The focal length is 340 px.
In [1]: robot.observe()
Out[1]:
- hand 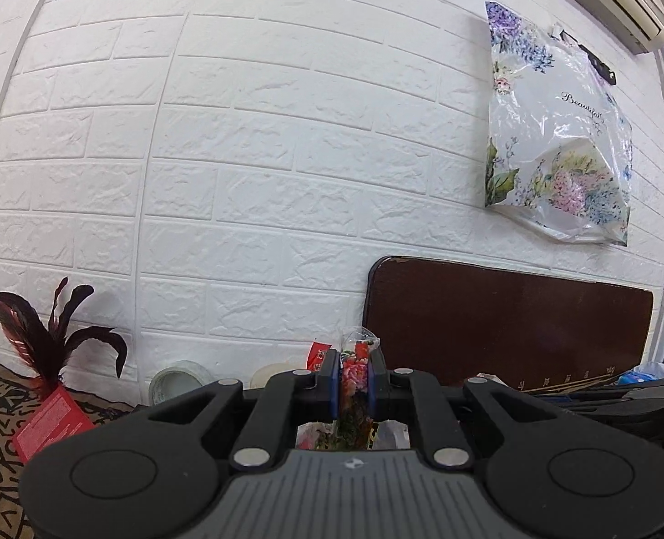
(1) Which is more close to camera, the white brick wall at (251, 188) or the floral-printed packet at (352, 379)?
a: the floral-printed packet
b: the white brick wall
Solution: a
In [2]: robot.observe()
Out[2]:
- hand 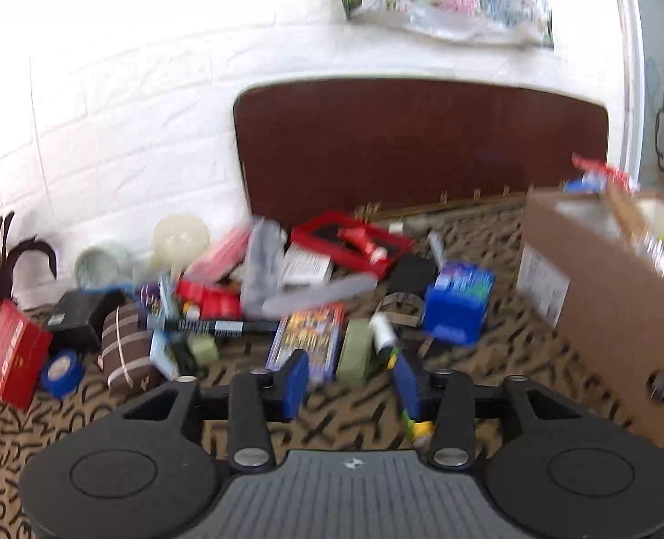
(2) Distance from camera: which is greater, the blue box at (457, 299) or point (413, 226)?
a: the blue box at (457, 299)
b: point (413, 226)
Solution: b
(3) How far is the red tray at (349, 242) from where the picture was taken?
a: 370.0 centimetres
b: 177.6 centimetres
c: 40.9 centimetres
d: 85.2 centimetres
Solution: c
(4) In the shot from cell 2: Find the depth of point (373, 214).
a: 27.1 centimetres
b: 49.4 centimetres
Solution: b
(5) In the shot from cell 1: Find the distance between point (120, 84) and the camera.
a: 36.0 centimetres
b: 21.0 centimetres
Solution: a
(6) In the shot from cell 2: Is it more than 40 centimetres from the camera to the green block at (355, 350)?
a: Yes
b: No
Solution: b
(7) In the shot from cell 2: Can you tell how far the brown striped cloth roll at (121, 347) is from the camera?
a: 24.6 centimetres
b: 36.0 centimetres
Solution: a
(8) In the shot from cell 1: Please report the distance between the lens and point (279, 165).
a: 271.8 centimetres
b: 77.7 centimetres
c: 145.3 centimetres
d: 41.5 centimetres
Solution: d
